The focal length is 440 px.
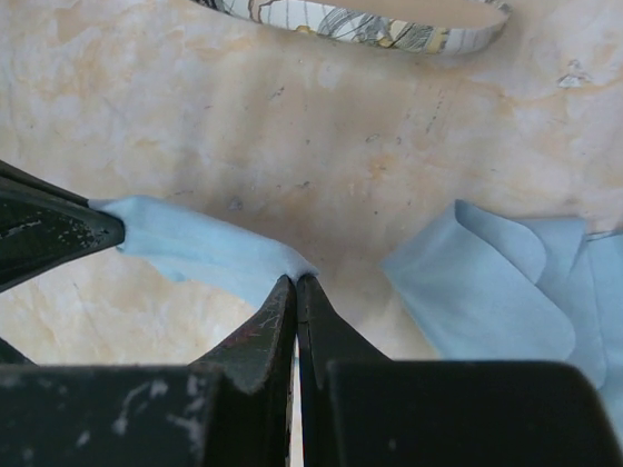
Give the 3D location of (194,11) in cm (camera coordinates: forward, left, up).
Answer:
(26.1, 7.2, 13.5)

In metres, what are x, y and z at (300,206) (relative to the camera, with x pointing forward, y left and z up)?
(0.228, 0.006, 0.014)

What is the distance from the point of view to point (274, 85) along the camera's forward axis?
23.6 cm

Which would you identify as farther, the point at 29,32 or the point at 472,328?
the point at 29,32

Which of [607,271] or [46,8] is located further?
[46,8]

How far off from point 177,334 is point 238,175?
102mm

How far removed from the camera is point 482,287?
172 millimetres

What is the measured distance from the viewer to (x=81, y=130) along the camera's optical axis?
30.1 cm

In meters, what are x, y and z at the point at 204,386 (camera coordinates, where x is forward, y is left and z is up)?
(0.033, 0.008, -0.012)

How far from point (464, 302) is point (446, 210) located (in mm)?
38

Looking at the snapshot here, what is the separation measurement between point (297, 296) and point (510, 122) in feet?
0.418

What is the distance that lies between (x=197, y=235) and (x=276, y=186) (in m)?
0.069

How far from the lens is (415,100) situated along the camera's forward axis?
0.204m

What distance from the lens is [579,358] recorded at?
16.9 cm

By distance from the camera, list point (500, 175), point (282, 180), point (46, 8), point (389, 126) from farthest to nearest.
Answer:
1. point (46, 8)
2. point (282, 180)
3. point (389, 126)
4. point (500, 175)

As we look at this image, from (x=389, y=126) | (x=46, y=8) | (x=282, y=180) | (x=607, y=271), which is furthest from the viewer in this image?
(x=46, y=8)

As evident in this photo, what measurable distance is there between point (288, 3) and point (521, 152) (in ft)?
0.377

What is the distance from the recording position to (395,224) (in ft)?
0.678

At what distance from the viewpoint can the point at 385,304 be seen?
8.19 inches

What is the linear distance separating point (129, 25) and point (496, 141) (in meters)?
0.244

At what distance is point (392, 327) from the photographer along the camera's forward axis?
8.13 inches

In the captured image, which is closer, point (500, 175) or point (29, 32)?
point (500, 175)

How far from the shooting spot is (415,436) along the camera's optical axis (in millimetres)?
31
